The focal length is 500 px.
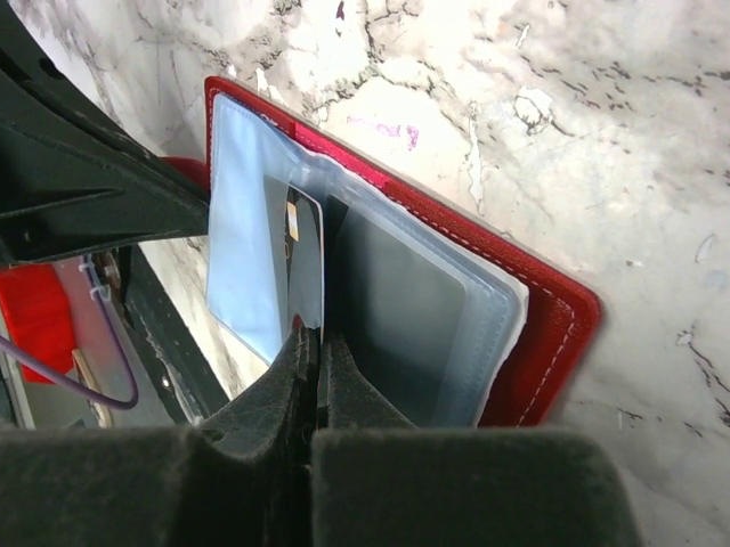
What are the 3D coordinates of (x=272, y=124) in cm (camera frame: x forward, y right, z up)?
(15.9, -3.0, 4.8)

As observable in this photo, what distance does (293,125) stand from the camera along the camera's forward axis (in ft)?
0.497

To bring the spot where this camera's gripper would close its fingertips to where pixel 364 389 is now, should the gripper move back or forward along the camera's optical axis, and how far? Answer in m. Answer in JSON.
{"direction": "back", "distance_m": 0.053}

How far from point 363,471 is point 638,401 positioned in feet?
0.267

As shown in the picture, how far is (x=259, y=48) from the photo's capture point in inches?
6.29

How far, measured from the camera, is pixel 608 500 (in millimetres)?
31

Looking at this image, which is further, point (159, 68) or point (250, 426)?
point (159, 68)

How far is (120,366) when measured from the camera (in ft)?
1.634

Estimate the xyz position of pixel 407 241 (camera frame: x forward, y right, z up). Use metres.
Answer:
(0.121, 0.010, 0.008)

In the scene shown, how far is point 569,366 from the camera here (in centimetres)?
10.0

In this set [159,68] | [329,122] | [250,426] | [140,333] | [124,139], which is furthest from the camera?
[140,333]

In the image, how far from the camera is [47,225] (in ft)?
0.633

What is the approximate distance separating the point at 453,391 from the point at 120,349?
1.424 feet

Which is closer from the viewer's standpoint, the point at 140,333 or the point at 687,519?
the point at 687,519

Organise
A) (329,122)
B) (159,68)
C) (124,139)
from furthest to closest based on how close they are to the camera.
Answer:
(159,68), (124,139), (329,122)

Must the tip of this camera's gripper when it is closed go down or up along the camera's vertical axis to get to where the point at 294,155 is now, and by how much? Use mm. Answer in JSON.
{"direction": "up", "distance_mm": 55}

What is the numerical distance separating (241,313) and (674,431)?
0.502ft

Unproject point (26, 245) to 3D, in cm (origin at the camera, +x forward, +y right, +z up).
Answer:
(19.0, -13.5, 1.1)

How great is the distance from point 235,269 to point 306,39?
9.0 centimetres

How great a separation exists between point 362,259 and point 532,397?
55 millimetres

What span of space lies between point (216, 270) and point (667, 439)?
0.535 feet

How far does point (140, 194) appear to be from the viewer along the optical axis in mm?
188

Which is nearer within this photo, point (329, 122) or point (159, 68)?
point (329, 122)

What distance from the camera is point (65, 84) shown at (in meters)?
0.181

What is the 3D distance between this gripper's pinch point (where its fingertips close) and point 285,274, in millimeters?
30

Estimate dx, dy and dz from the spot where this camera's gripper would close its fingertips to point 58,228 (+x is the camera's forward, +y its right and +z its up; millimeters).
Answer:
(46, -112, 38)

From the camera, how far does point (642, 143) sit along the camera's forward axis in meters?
0.082
